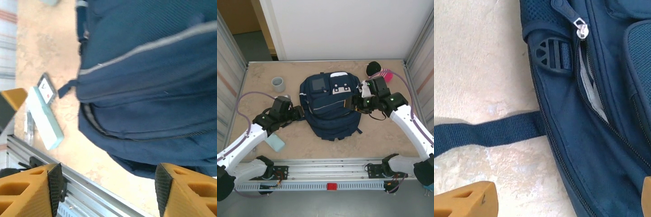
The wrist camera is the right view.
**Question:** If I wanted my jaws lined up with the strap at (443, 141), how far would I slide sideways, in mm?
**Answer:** left: 101mm

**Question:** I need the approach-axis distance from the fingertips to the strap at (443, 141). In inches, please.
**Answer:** ~3.9in

